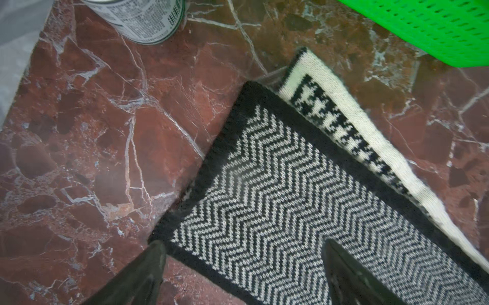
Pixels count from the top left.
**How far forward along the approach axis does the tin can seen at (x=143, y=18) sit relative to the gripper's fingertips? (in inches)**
Approx. 3.9 in.

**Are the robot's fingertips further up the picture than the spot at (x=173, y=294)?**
Yes.

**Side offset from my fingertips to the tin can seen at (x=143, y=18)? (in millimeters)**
About 78 mm to the left, I think.

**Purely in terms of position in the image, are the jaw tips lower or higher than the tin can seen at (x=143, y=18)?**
In the image, the jaw tips appear lower than the tin can seen at (x=143, y=18).

